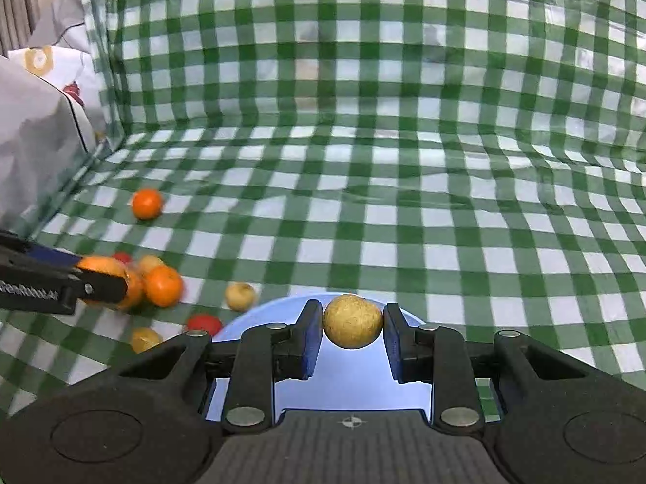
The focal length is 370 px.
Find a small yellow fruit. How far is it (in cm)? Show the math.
Position in the image: (352, 320)
Edges: (342, 348), (361, 297)
Apparent size = √((361 - 342)² + (348 - 297)²) = 54 px
Physical size ≈ 2.1 cm
Depth = focal length · physical size / apparent size = 370 · 2.1 / 54 = 14.4 cm
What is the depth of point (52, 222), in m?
0.368
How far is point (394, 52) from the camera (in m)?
0.486
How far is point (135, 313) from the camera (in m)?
0.299
